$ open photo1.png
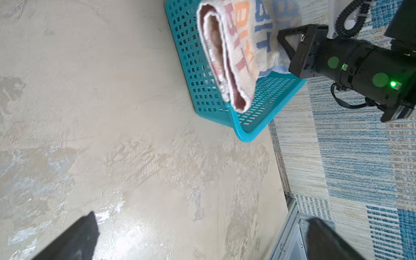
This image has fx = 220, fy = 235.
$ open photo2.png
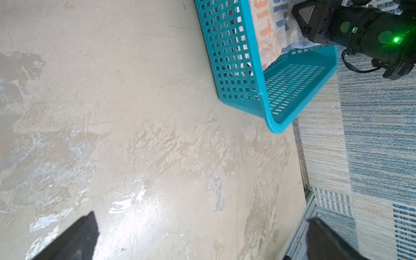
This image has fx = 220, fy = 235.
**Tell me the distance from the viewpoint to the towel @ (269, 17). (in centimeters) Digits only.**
37.9

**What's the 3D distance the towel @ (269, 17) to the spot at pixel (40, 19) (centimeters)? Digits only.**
34.0

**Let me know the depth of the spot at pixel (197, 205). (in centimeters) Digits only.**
34.1

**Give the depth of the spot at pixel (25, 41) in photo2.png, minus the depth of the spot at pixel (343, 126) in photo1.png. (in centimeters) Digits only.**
-36.3

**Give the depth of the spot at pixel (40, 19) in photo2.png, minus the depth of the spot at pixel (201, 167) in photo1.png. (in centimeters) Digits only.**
-21.3

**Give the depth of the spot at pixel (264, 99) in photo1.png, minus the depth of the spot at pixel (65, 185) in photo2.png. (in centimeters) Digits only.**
21.6

